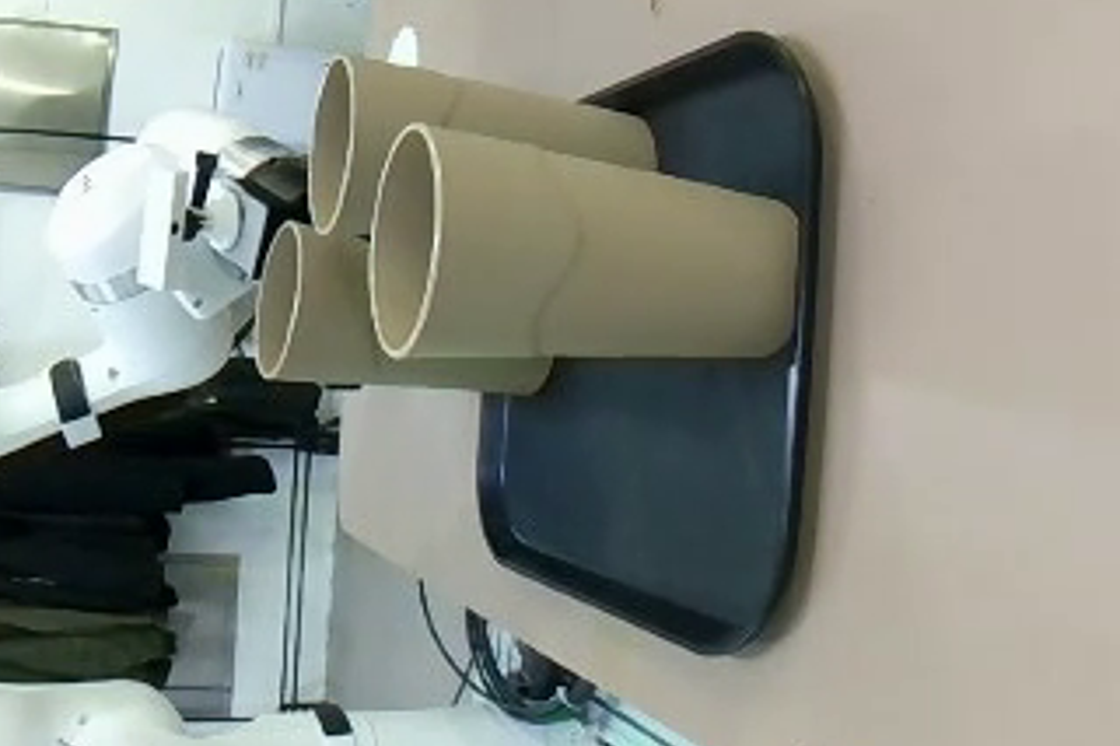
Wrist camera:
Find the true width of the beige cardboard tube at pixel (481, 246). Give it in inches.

Something like 2.8 inches.

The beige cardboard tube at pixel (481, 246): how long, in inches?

6.6 inches, roughly.

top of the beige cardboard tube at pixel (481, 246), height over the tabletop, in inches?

Its top is 6.3 inches up.

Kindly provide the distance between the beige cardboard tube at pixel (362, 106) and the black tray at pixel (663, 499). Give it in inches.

The distance is about 9.1 inches.

